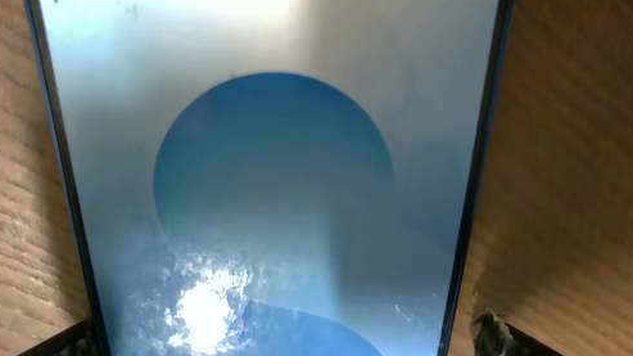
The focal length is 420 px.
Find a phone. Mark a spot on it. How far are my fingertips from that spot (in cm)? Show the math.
Where the fingertips would meet: at (287, 346), depth ≈ 9.5 cm
Phone: at (270, 94), depth ≈ 7.1 cm
Forward = object depth - fingertip depth = 7.1 - 9.5 = -2.4 cm
Right of the fingertips ≈ -0.3 cm
Down from the fingertips ≈ -5.1 cm
Distance = √(forward² + right² + down²) = √((-2.4)² + (-0.3)² + (-5.1)²) = 5.6 cm
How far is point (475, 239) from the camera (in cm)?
9.1
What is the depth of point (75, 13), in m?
0.07
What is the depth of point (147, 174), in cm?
7.6
